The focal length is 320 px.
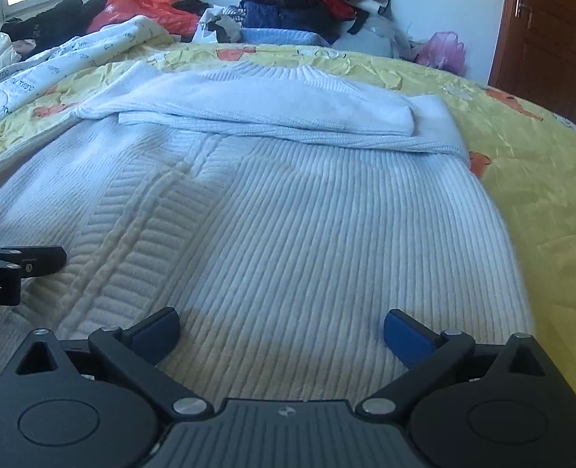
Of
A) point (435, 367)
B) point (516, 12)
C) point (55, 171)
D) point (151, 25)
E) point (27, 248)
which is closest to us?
point (435, 367)

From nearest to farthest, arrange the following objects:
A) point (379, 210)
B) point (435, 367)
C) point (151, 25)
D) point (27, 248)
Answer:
point (435, 367), point (27, 248), point (379, 210), point (151, 25)

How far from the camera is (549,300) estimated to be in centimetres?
15.2

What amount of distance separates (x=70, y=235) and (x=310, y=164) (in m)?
0.18

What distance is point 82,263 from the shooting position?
158mm

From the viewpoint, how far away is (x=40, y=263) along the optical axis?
0.466 feet

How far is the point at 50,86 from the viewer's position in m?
0.43

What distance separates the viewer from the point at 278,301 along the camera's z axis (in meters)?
0.15

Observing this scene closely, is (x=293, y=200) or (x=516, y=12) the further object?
(x=516, y=12)

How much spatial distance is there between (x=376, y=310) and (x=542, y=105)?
2.40m

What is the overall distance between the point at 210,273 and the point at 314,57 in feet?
1.64

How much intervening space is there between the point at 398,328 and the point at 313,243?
0.246 feet

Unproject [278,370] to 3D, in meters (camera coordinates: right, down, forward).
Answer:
(-0.004, 0.057, 0.125)

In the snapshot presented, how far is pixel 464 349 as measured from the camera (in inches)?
2.97

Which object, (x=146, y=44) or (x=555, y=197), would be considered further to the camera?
(x=146, y=44)

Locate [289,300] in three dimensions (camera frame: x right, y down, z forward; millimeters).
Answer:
(1, 32, 150)

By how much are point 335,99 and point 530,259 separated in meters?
0.25

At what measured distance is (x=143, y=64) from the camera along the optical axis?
0.40m

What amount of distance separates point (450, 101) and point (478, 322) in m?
0.40

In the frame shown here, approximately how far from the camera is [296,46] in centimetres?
65.1

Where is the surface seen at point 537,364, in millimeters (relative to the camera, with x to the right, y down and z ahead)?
(67, 35, 61)

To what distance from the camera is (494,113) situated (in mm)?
405

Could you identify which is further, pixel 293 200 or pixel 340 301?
pixel 293 200
